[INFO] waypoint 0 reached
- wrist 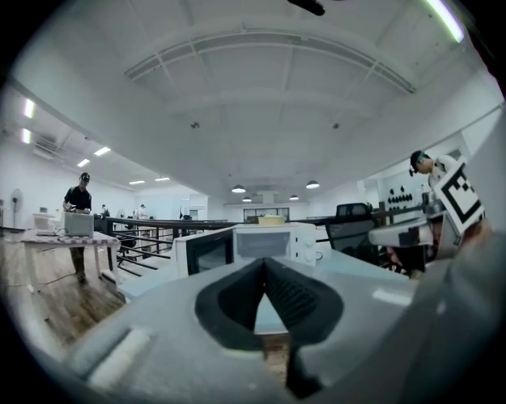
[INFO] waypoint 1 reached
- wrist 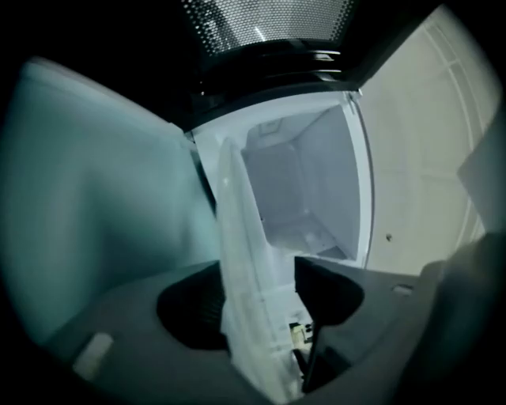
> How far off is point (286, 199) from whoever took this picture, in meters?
About 0.39 meters.
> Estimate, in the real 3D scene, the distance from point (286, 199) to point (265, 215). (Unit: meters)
They're about 0.09 meters apart.
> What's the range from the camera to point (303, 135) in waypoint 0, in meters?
3.08 meters, roughly.
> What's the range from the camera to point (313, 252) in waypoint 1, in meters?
I'd estimate 0.25 meters.
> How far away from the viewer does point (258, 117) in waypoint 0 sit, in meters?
The camera is 2.60 meters from point (258, 117) in waypoint 0.
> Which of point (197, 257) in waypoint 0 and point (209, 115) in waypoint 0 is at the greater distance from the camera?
My answer is point (209, 115) in waypoint 0.
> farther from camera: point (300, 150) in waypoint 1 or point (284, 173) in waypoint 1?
Point (284, 173) in waypoint 1.
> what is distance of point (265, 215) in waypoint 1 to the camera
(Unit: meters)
Somewhere near 0.40 meters.
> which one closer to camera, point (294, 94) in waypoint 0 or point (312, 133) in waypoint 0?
That's point (294, 94) in waypoint 0.
